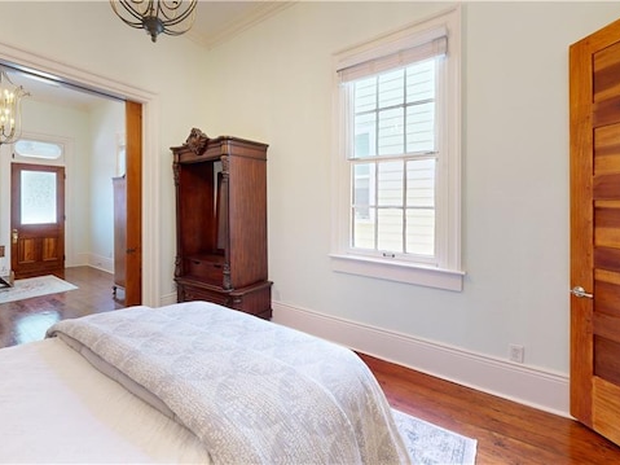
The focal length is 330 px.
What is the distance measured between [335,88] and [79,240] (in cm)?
650

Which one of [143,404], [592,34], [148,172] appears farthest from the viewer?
[148,172]

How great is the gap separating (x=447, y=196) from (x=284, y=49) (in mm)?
2115

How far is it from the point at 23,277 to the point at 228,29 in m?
5.53

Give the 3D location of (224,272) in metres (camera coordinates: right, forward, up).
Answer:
(-0.80, 3.05, -0.37)

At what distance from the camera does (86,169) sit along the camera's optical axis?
263 inches

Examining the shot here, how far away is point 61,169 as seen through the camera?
249 inches

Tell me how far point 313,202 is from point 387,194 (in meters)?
0.69

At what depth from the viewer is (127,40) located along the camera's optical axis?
3086 mm

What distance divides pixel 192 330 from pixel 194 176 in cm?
253

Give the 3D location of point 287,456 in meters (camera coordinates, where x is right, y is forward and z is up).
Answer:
(-0.06, 0.85, -0.57)

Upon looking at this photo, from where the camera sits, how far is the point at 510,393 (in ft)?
7.17

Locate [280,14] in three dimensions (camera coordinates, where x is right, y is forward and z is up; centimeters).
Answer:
(-30, 324, 213)

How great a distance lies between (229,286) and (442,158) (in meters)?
2.04

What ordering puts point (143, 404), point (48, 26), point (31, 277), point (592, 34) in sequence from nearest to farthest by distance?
point (143, 404) < point (592, 34) < point (48, 26) < point (31, 277)

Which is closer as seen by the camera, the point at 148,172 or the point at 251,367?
the point at 251,367

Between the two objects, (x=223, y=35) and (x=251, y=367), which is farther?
(x=223, y=35)

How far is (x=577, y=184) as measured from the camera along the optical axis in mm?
1874

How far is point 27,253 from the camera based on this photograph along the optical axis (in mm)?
5924

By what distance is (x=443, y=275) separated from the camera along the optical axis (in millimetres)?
2401

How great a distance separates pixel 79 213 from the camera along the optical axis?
264 inches

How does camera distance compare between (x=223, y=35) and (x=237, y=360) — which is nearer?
(x=237, y=360)

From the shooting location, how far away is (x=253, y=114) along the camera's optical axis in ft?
11.4
